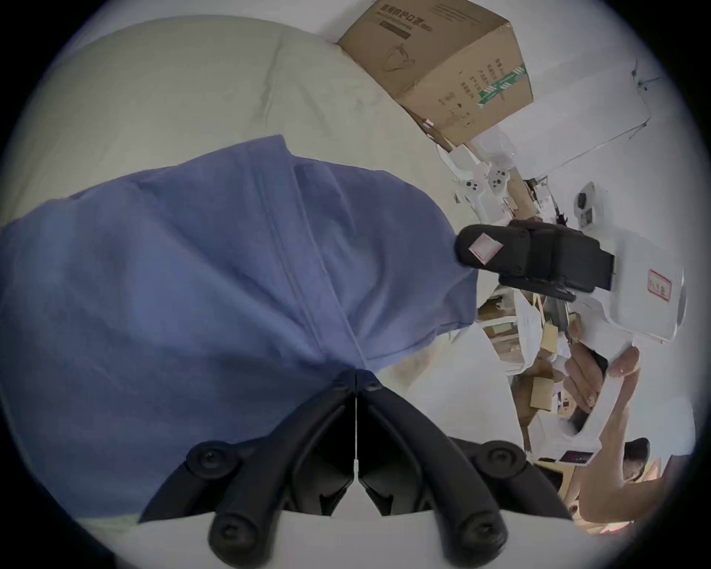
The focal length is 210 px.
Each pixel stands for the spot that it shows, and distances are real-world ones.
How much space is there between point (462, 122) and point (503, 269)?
34.46 inches

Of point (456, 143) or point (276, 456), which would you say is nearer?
point (276, 456)

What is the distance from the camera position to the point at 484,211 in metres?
0.475

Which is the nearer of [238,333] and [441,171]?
[238,333]

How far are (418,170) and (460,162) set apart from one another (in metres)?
0.360

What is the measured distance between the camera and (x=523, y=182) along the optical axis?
1.065 meters

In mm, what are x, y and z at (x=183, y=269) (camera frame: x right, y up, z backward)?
(-77, 7, -74)

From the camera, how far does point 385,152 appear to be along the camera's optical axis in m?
0.267

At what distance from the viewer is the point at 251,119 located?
0.464ft

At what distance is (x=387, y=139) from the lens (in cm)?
29.2

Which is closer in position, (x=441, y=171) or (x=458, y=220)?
(x=458, y=220)

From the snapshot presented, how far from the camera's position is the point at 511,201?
42.88 inches

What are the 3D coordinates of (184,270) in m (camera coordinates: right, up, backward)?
(-0.077, 0.007, -0.074)

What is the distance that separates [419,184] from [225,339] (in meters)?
0.322

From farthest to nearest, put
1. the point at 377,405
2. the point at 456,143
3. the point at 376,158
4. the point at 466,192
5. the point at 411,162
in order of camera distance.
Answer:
the point at 456,143, the point at 466,192, the point at 411,162, the point at 376,158, the point at 377,405

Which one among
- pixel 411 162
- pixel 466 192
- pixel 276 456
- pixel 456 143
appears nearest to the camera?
pixel 276 456

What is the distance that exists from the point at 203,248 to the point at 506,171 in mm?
796

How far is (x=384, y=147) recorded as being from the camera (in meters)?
0.271

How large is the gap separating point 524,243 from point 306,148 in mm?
203

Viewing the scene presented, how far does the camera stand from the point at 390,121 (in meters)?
0.340

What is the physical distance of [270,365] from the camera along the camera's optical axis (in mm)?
97

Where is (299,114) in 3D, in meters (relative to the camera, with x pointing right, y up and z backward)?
(-0.064, 0.194, -0.182)

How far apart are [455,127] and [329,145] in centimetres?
80.9
